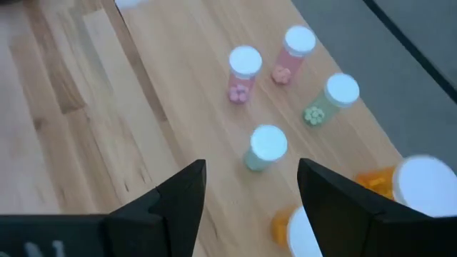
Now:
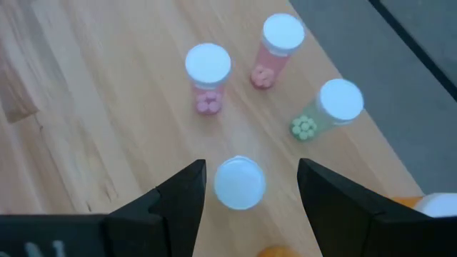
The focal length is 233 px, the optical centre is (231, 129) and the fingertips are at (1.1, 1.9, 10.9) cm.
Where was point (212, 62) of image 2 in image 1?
[248, 59]
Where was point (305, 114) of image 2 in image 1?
[315, 105]
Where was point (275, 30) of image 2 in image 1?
[294, 37]
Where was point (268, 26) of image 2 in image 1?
[289, 34]
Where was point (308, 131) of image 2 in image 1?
[317, 118]
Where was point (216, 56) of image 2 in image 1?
[251, 55]
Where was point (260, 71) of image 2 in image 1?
[279, 70]
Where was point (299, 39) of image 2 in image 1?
[311, 45]
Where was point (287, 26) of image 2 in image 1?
[303, 34]
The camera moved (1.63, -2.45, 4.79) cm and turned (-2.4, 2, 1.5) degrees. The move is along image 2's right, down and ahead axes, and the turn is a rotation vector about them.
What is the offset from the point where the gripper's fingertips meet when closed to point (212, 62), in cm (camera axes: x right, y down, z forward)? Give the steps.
In image 1: (248, 59)
Lens distortion: small
Corrected for the turn = (248, 59) rotated by (2.4, -2, -1.5) degrees = (238, 48)
Parallax in x = 238 - 212 = 26 px
Pixels from centre = 238 - 231 = 7 px
Depth = (focal length * move right - pixels from centre * move ahead) / parallax = (233 * 1.63 - 7 * 4.79) / 26 = (379.79 - 33.53) / 26 = 346.26 / 26 = 13.3 cm
Right of the camera = (x - centre x) * depth / focal length = (212 - 231) * 13.3 / 233 = -1.1 cm
Down from the camera = (y - centre y) * depth / focal length = (62 - 129) * 13.3 / 233 = -3.8 cm
From the fingertips = (right, down, depth) - fingertips = (-1.1, -3.8, 13.3) - (1.1, 1.9, 10.9) = (-2.2, -5.7, 2.4) cm
Is that point where the fingertips would close? no
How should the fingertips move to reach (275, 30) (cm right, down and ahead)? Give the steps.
In image 1: (294, 37)
Lens distortion: small
Corrected for the turn = (294, 37) rotated by (2.4, -2, -1.5) degrees = (284, 25)
Parallax in x = 284 - 275 = 9 px, too small to triangulate
Depth by eye: about 14.4 cm
Right of the camera = (x - centre x) * depth / focal length = (275 - 231) * 14.4 / 233 = 2.7 cm
Down from the camera = (y - centre y) * depth / focal length = (30 - 129) * 14.4 / 233 = -6.1 cm
From the fingertips = (right, down, depth) - fingertips = (2.7, -6.1, 14.4) - (1.1, 1.9, 10.9) = (1.6, -8.0, 3.5) cm
Is that point where the fingertips would close? no
